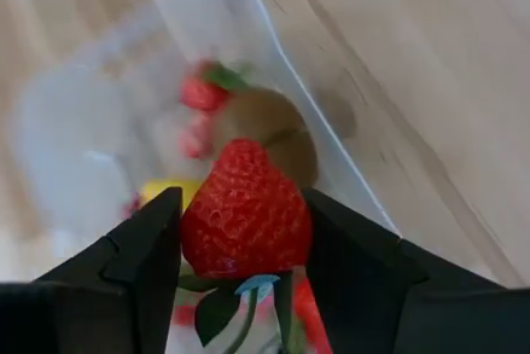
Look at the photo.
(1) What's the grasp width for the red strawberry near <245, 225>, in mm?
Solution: 29 mm.
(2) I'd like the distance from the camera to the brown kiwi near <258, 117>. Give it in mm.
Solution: 197 mm.
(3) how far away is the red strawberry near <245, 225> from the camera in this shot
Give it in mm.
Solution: 87 mm.
